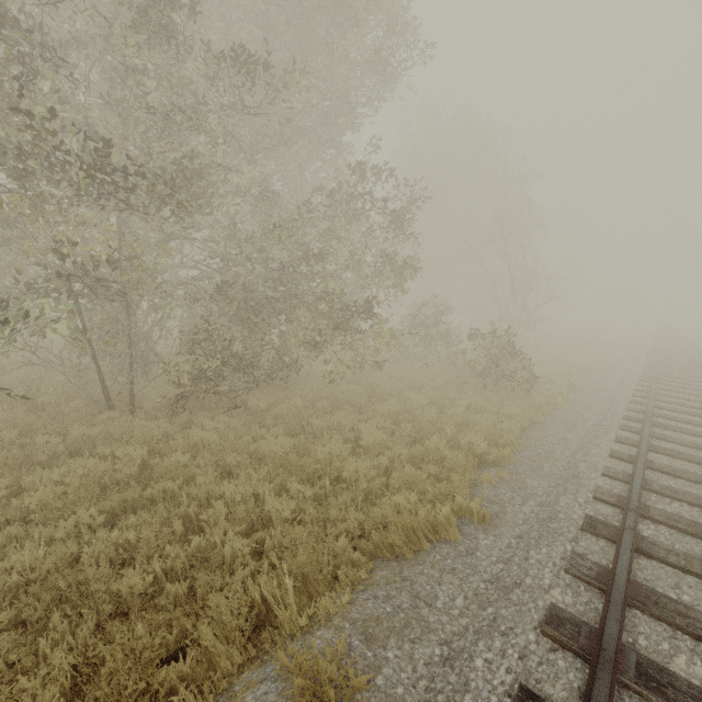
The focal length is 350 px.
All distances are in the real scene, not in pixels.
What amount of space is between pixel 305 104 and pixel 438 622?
43.6ft

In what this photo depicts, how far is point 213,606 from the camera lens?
3.65 metres

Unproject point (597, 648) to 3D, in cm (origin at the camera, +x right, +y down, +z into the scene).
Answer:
(213, 258, 304)

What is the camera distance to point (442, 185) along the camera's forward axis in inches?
963

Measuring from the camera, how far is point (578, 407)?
10352 mm

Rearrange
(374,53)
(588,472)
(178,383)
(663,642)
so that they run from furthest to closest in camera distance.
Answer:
(374,53) → (178,383) → (588,472) → (663,642)

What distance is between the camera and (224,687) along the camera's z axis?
3074 millimetres

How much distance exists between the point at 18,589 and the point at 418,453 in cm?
614

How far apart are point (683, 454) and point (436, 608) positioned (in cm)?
681

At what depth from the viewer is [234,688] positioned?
305 centimetres

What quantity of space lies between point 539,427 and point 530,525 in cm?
466

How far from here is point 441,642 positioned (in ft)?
10.7

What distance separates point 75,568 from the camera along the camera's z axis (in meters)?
4.13

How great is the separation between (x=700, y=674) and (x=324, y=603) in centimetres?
333

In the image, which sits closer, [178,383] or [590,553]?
[590,553]

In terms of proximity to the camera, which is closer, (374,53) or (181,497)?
(181,497)

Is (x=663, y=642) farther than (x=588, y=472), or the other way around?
(x=588, y=472)

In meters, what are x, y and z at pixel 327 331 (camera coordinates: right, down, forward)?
(-0.67, -0.54, 9.90)

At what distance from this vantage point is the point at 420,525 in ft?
14.8

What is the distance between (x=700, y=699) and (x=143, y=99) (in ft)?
38.8

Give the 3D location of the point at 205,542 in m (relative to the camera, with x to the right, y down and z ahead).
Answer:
(-1.97, 2.60, 4.77)

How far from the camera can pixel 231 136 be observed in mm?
9234

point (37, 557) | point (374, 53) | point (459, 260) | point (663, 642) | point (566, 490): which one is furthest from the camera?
point (459, 260)
